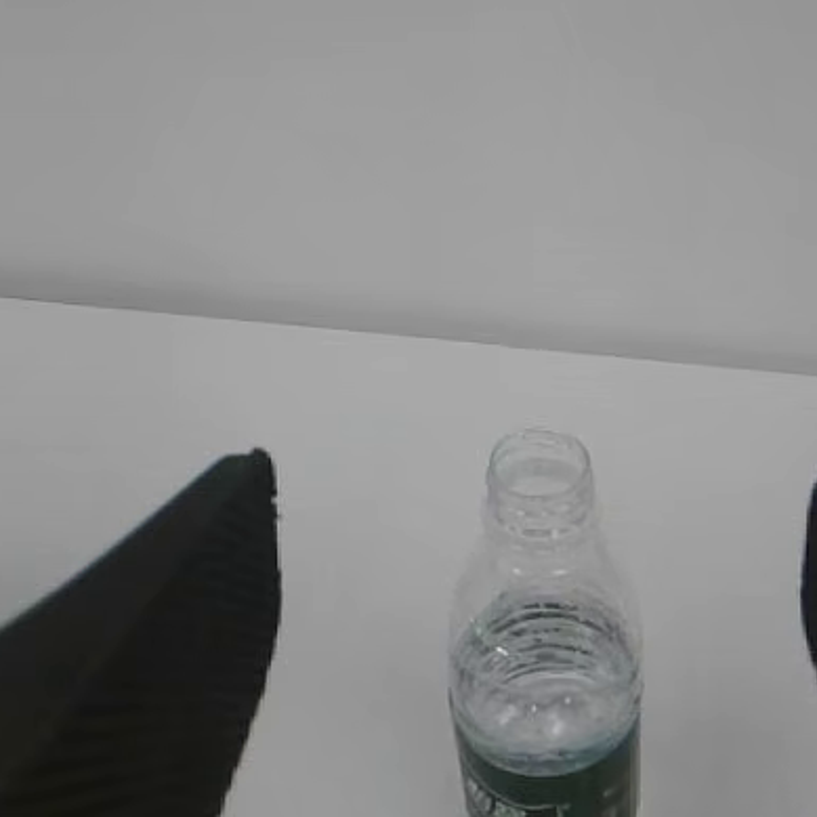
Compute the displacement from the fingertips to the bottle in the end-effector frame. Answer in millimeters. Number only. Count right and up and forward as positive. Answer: (5, -149, 127)
